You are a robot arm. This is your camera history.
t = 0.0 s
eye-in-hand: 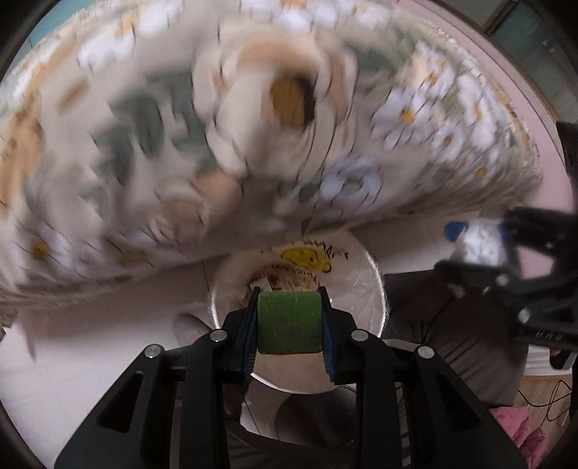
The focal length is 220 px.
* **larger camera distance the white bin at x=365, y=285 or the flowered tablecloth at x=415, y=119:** the white bin
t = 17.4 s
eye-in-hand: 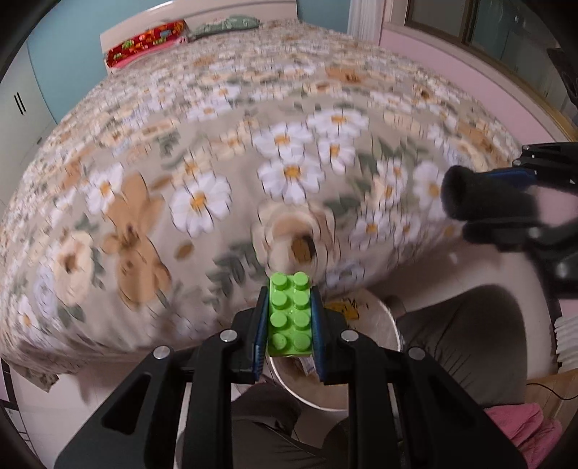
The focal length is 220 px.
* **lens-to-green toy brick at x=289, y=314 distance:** 101 mm
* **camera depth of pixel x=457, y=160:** 239 mm
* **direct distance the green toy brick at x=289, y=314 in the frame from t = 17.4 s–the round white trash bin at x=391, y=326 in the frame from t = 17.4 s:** 363 mm
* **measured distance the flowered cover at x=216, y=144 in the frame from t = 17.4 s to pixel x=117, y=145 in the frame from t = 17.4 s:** 227 mm
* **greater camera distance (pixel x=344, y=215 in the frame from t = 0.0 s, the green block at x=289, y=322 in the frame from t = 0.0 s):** pixel x=344, y=215 in the frame from t = 0.0 s
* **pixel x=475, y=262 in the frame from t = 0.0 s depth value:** 101 mm
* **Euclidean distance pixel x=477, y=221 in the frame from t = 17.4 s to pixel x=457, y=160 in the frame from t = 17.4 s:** 227 mm
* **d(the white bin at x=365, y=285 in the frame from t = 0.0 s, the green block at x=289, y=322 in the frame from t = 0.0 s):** 280 mm
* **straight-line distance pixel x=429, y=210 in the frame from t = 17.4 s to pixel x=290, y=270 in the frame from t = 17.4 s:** 177 mm
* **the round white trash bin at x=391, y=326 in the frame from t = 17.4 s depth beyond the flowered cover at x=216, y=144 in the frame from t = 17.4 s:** 136 mm
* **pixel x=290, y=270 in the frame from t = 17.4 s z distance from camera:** 209 mm
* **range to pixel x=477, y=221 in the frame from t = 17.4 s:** 92 mm
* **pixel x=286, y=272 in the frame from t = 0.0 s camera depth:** 541 mm
